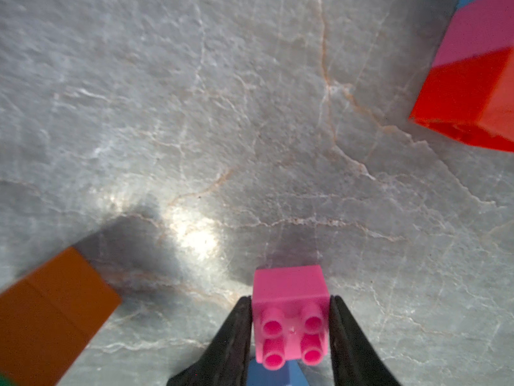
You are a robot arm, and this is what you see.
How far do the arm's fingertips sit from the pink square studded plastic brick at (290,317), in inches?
0.2in
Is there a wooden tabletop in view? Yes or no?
No
